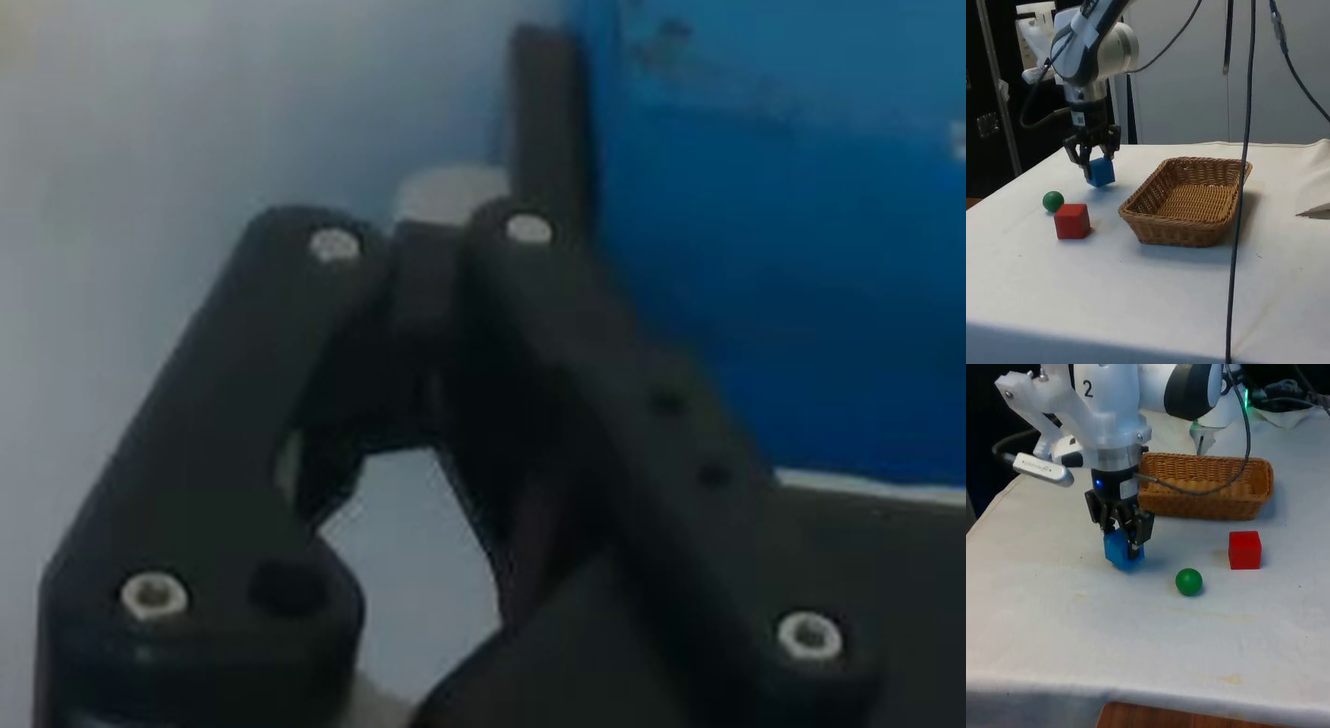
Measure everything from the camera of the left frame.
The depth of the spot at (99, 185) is twelve inches.
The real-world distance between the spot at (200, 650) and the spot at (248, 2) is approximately six inches.
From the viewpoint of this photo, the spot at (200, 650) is six inches away.
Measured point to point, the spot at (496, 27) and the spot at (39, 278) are three inches apart.
